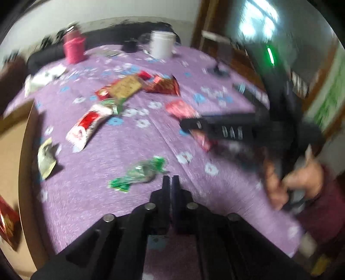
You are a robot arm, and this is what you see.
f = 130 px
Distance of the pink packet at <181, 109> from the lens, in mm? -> 199 millimeters
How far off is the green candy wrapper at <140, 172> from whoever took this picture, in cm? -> 14.0 centimeters
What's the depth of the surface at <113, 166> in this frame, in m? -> 0.146 meters
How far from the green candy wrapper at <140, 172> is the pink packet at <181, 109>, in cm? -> 11.5 centimeters
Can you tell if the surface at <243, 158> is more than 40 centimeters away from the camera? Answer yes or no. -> no
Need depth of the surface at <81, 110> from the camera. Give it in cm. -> 19.4 centimeters
